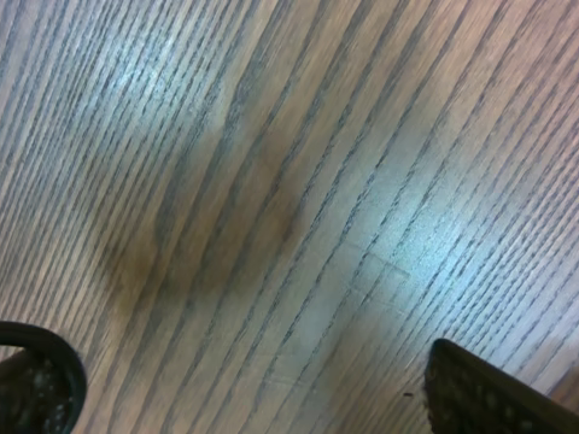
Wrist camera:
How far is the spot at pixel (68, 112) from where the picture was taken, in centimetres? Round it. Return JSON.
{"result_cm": 12}
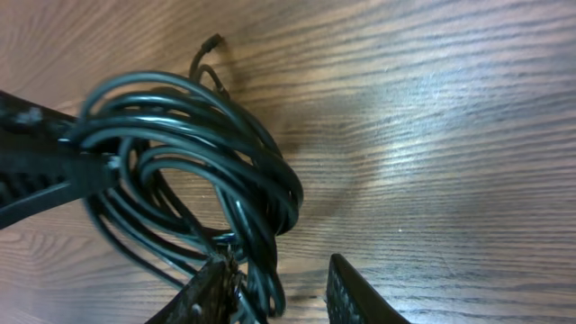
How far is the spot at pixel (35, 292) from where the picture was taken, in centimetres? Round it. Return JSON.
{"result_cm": 42}
